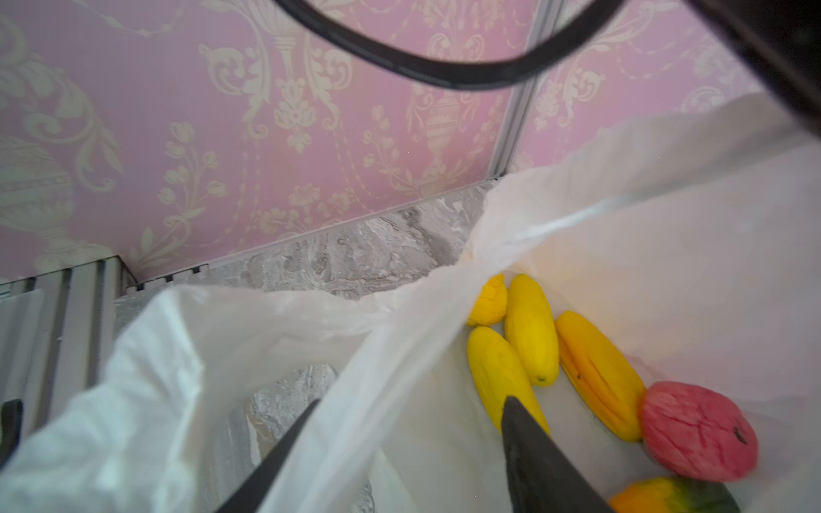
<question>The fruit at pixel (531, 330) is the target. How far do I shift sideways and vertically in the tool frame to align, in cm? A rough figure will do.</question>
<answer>Shift 13 centimetres right and 13 centimetres down.</answer>
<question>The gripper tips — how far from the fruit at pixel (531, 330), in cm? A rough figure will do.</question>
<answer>I'd put it at 26 centimetres.</answer>
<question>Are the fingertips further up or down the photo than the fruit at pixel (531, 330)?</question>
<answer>In the photo, the fingertips appear further down.</answer>
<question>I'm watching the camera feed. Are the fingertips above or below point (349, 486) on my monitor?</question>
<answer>In the picture, the fingertips are above point (349, 486).</answer>
